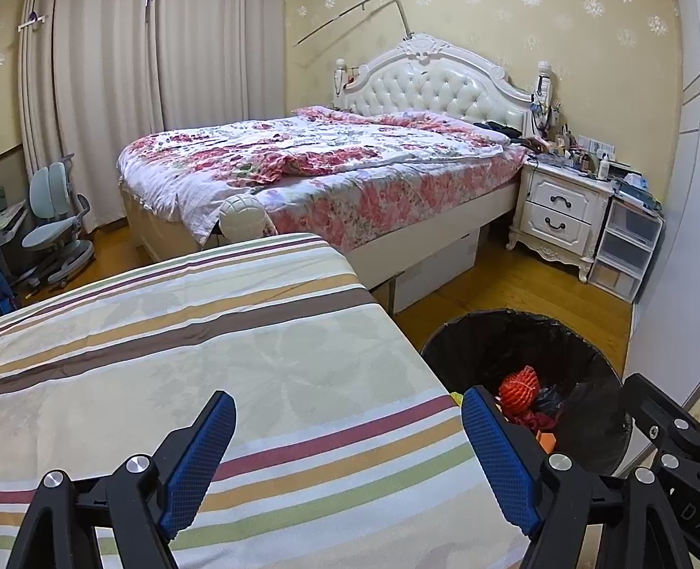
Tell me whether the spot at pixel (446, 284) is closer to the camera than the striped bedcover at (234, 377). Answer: No.
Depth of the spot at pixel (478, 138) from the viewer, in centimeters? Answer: 142.2 cm.
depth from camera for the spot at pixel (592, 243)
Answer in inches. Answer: 56.0 in.
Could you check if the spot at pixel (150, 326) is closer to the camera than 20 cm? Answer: No.
